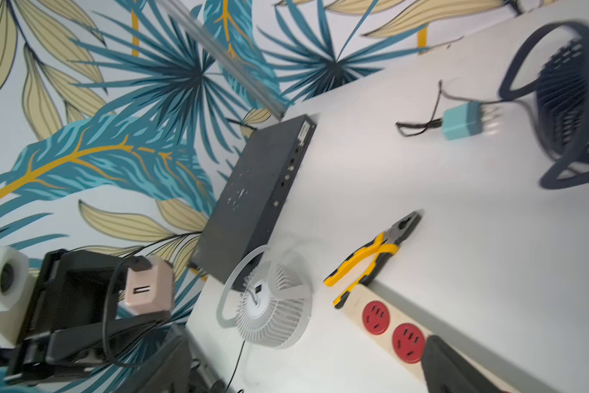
**Under 200 mm from my fingertips to the white desk fan at (273, 312)?**
No

**from the fingertips, is the power strip at (393, 330) under 100 mm away**
No

